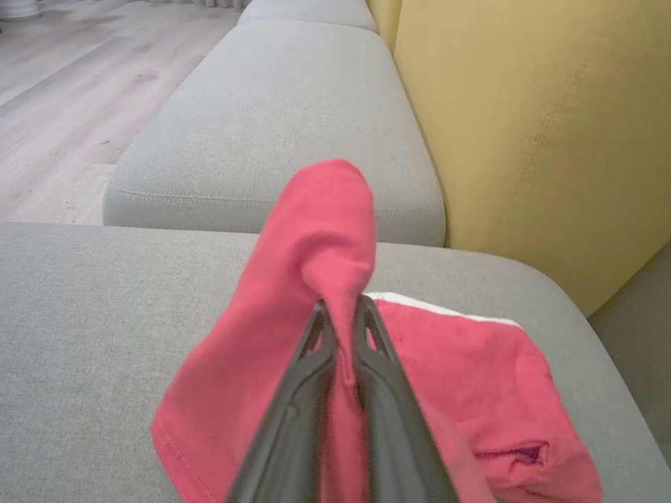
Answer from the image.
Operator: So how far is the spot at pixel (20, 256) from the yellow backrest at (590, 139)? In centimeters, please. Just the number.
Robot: 62.7
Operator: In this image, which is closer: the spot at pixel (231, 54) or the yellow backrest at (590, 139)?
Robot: yellow backrest at (590, 139)
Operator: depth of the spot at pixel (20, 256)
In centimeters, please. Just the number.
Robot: 34.6
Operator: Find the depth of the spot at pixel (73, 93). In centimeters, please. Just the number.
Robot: 156.2
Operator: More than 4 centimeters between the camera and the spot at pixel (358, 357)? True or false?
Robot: True.
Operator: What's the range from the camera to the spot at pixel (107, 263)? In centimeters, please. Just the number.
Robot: 34.8
